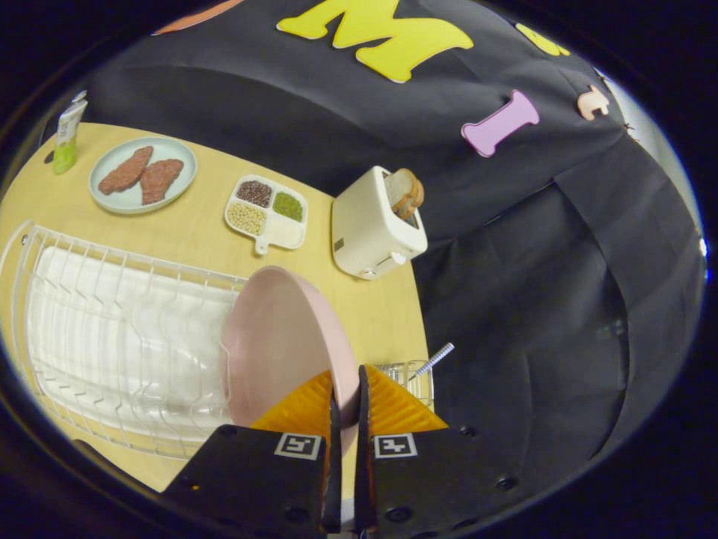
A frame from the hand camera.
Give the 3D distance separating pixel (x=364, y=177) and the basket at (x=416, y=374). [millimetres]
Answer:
462 mm
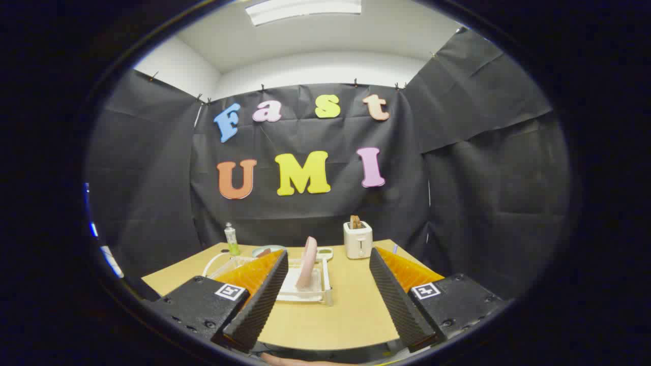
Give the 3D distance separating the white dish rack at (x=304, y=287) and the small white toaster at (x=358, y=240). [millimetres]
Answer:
357 mm
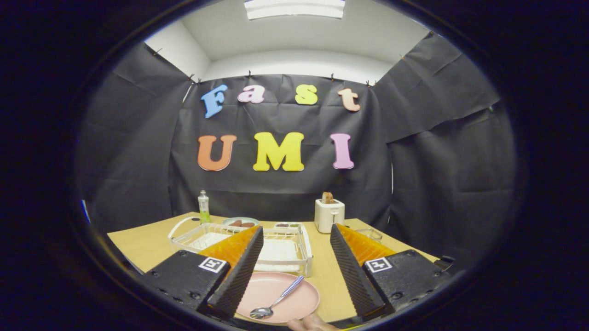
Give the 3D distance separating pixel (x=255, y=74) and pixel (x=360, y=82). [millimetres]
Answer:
1084 mm
